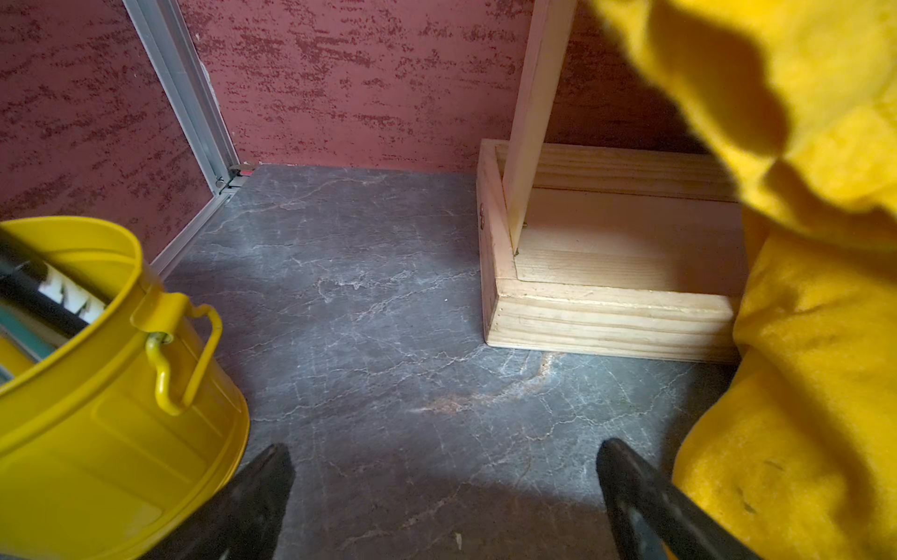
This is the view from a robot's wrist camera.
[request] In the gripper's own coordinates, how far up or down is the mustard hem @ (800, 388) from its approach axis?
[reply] down by 2.1 cm
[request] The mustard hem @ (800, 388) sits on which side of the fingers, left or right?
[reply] right
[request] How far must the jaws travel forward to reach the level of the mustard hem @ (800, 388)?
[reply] 4.7 cm
